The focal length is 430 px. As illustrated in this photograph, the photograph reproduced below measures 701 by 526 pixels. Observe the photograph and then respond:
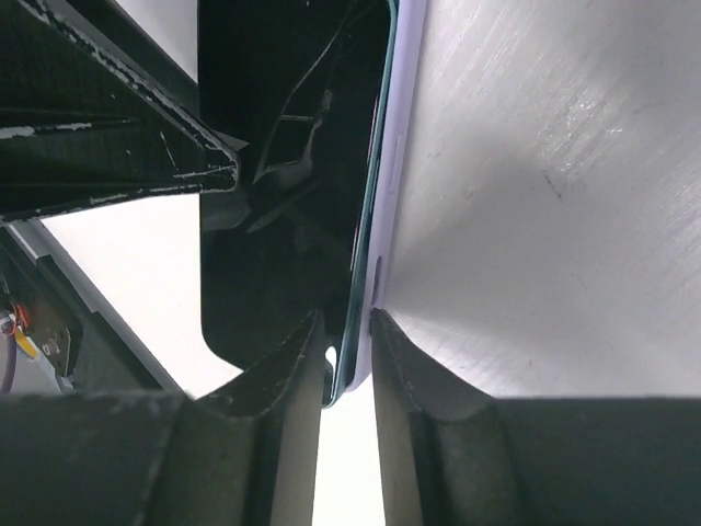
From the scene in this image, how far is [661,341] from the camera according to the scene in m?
0.114

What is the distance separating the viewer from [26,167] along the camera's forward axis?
11.3cm

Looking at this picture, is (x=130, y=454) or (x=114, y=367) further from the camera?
(x=114, y=367)

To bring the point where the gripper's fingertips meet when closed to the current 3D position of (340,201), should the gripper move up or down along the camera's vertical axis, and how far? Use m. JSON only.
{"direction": "up", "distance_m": 0.038}

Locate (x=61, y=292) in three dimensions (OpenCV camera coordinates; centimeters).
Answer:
(-21.6, 2.2, 31.2)

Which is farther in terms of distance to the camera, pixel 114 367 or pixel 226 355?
pixel 114 367

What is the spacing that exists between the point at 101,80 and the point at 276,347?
0.084 metres

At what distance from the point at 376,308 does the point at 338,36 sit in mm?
87

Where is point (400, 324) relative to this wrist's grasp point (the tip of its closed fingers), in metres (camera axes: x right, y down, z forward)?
(0.020, 0.005, 0.009)

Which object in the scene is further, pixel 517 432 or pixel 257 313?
pixel 257 313

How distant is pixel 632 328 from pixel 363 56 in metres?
0.109

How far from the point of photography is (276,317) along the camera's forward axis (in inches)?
6.62

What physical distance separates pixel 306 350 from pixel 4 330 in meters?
0.390

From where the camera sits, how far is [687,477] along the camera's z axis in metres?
0.028

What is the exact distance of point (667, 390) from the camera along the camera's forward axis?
0.117 m

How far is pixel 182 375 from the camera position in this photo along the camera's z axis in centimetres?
25.7

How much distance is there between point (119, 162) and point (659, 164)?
0.478 ft

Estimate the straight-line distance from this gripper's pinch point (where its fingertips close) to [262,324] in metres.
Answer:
0.043

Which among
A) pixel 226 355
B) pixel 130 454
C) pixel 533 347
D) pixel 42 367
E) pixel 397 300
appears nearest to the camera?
pixel 130 454

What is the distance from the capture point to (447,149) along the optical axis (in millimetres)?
130

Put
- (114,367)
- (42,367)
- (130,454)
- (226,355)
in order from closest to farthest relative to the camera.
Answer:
(130,454), (226,355), (114,367), (42,367)

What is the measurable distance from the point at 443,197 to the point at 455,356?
5.7cm

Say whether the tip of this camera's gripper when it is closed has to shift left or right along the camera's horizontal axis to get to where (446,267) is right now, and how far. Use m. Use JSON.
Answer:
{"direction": "right", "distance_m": 0.034}

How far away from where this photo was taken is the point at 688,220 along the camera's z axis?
103 millimetres

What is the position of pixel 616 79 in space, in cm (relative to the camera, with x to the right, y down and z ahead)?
(6.5, -4.5, 10.2)

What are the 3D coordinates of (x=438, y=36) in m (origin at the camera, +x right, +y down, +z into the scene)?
(0.025, -0.065, 0.121)

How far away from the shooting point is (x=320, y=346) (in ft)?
0.468
